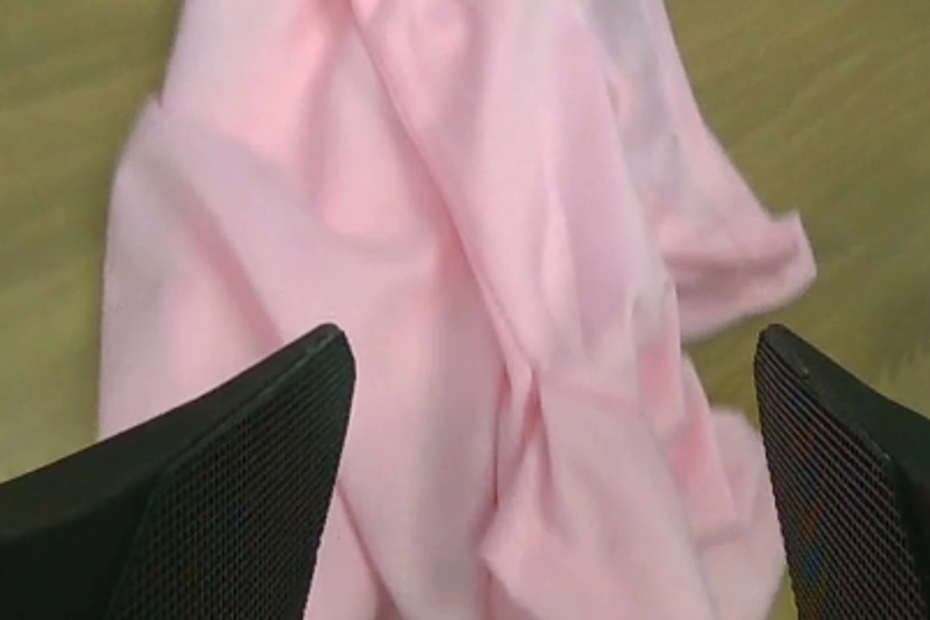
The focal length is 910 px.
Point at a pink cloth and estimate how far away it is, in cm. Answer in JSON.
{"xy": [424, 135], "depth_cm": 29.0}
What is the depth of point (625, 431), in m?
0.25
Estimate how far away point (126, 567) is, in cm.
7.8
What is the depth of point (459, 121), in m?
0.29
